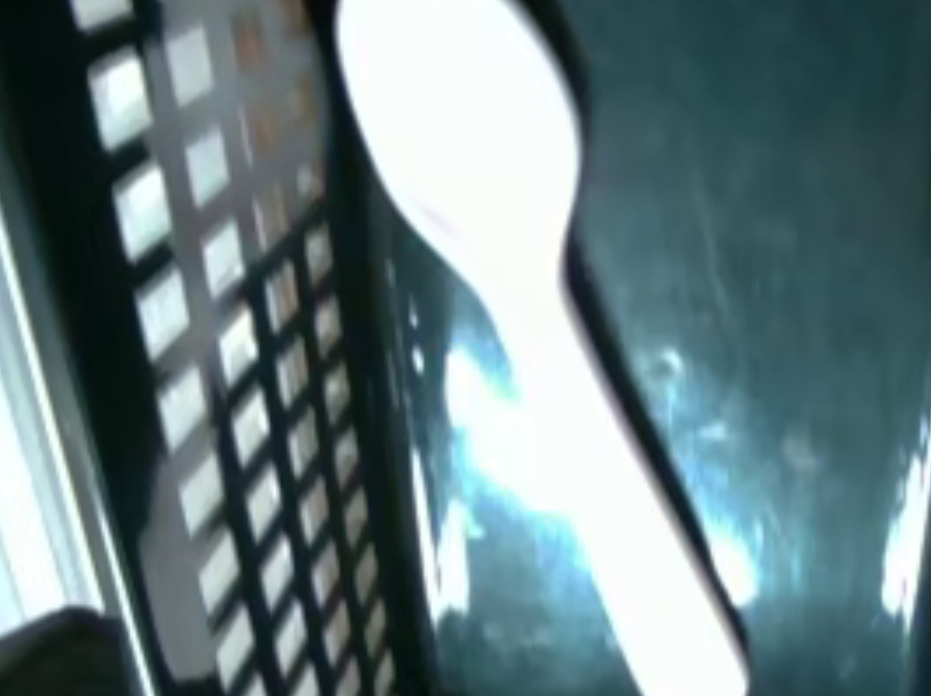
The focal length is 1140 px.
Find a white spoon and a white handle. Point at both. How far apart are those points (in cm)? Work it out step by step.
White spoon: pixel (456, 85), depth ≈ 17.7 cm
White handle: pixel (642, 561), depth ≈ 21.5 cm
Gap in the image plane ≈ 8.8 cm
Depth gap = 21.5 − 17.7 = 3.8 cm
Total distance = √(gap in the image plane² + depth gap²) = √(8.8² + 3.8²) = 9.6 cm
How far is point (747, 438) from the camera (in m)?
0.210
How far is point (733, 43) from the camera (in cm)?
18.0
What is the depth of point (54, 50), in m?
0.105
